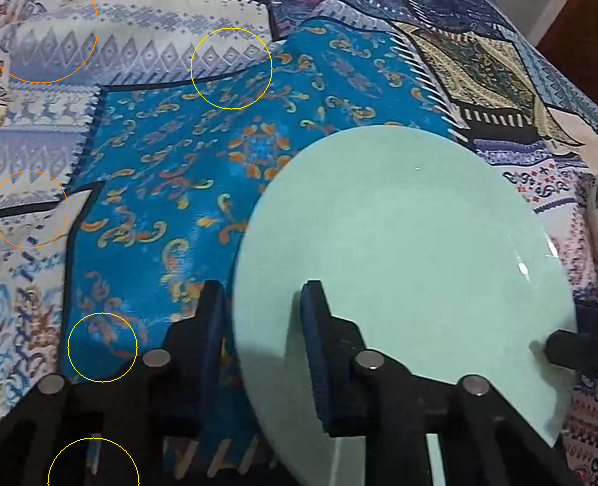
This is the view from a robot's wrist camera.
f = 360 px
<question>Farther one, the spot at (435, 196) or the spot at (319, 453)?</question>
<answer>The spot at (435, 196).</answer>
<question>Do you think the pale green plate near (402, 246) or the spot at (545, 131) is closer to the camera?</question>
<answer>The pale green plate near (402, 246).</answer>
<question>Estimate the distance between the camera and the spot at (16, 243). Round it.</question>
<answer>Approx. 15 cm.</answer>
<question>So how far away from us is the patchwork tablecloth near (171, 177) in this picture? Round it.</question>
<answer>Approx. 15 cm.</answer>
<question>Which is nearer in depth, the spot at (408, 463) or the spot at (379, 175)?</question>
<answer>The spot at (408, 463).</answer>
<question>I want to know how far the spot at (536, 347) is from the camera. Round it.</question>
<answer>Approx. 14 cm.</answer>
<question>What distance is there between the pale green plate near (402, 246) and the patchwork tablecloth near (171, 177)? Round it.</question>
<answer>Approx. 11 cm.</answer>
